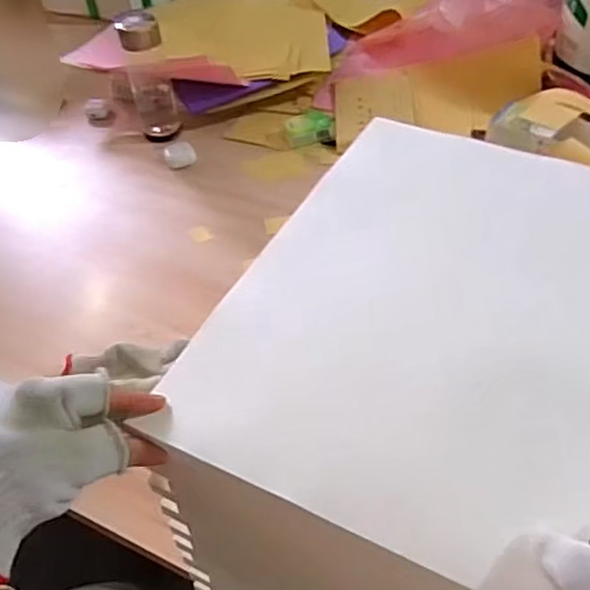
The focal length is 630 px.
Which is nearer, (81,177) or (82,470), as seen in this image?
(82,470)

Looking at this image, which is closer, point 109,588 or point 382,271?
point 382,271

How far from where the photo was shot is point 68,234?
39.52 inches

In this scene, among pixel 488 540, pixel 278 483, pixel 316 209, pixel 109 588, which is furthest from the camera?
pixel 109 588

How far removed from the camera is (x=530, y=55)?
1.123 meters

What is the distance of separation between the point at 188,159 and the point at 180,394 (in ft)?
2.450

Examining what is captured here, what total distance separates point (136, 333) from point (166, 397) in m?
0.460

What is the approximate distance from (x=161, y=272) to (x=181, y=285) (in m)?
0.048

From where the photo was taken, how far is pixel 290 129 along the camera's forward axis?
1123 mm

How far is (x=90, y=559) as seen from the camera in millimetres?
1413

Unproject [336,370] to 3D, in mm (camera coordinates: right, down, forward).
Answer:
(28, 53, 426)

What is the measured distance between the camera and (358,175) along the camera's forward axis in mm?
538

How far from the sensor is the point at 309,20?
124.8 cm

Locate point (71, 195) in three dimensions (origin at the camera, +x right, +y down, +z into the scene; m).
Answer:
(-0.376, -0.162, 1.081)

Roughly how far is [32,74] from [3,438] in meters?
1.674

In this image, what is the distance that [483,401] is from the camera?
1.299 ft

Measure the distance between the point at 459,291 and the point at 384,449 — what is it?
5.43 inches

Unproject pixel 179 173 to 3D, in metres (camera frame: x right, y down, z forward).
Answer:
(-0.191, -0.196, 1.067)

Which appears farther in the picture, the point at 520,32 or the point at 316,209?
the point at 520,32

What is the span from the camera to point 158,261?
936mm

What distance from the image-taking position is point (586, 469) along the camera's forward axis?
33.7 cm

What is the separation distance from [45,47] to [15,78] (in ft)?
0.383

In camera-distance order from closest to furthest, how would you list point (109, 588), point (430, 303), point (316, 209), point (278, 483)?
point (278, 483) < point (430, 303) < point (316, 209) < point (109, 588)
